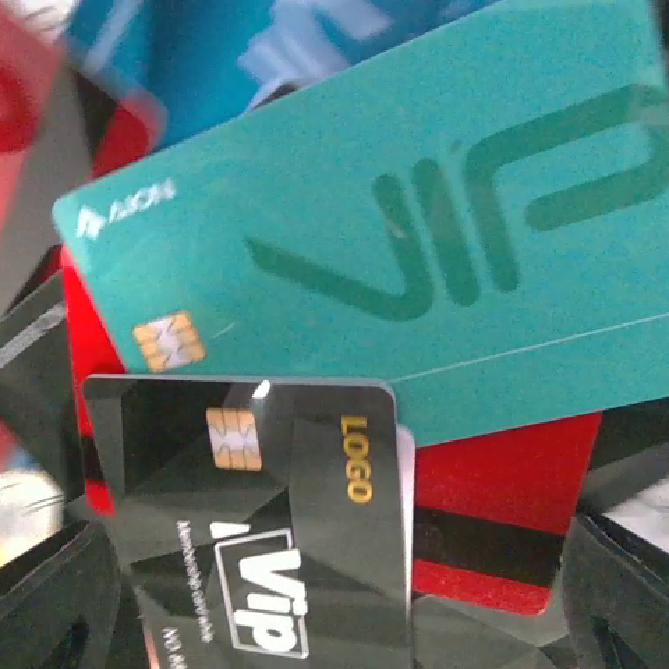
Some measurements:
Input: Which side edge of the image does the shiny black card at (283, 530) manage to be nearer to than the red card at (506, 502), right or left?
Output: left
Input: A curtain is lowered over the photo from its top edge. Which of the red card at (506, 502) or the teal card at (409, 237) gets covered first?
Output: the teal card
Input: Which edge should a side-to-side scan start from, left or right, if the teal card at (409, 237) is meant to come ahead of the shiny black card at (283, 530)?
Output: right
